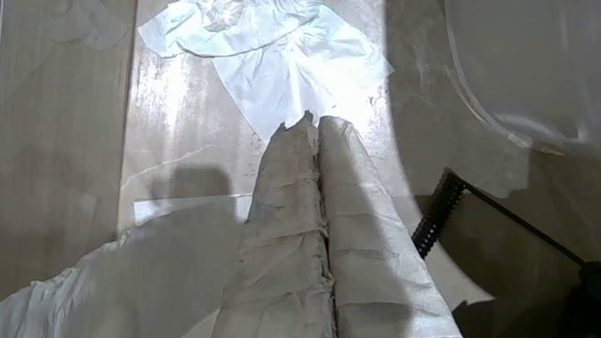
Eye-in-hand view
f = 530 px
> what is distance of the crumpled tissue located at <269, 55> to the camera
57.0 cm
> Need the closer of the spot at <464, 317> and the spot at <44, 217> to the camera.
the spot at <44, 217>
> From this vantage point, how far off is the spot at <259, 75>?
57.2 cm
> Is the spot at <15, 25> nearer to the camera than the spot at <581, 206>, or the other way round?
the spot at <15, 25>
